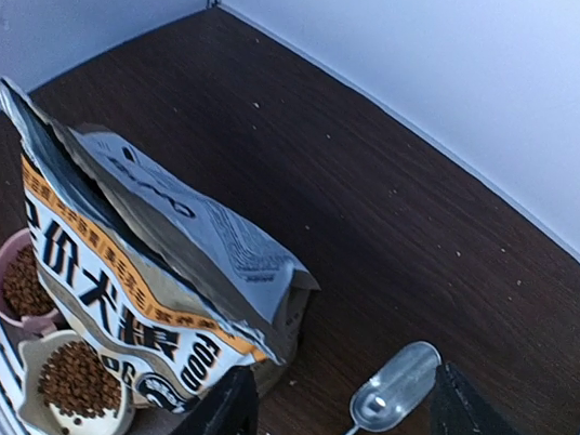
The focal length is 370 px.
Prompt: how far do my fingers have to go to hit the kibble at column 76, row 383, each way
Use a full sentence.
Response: The three-part move needed to put the fingertips on the kibble at column 76, row 383 is 270 mm to the left, 207 mm down and 105 mm forward.

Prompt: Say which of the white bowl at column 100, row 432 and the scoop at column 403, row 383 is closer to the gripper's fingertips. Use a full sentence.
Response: Measured against the white bowl at column 100, row 432 and the scoop at column 403, row 383, the gripper tips sit closer to the scoop.

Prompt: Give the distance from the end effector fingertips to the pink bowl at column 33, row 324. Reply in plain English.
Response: Distance from the fingertips to the pink bowl at column 33, row 324: 388 mm.

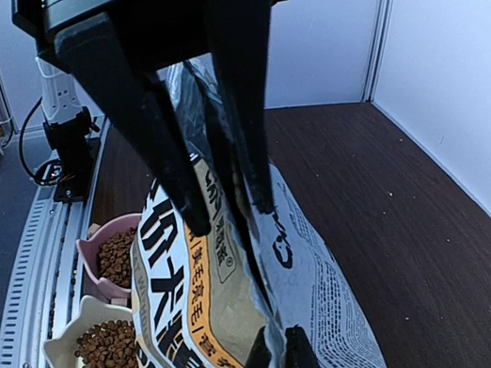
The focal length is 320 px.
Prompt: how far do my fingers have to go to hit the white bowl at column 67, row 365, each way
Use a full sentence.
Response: The three-part move needed to put the fingertips on the white bowl at column 67, row 365 is 229 mm to the left, 206 mm down and 77 mm forward.

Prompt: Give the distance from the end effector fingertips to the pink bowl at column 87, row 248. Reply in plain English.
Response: Distance from the fingertips to the pink bowl at column 87, row 248: 355 mm.

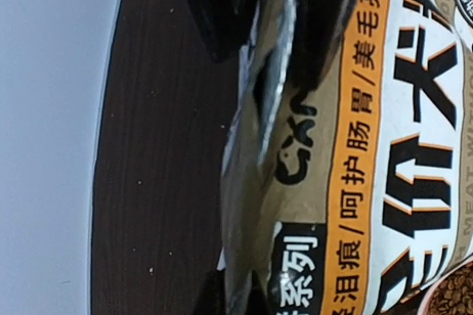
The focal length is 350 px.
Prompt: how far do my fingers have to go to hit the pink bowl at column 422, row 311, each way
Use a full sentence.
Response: The three-part move needed to put the fingertips on the pink bowl is 157 mm to the right, 154 mm down and 68 mm forward.

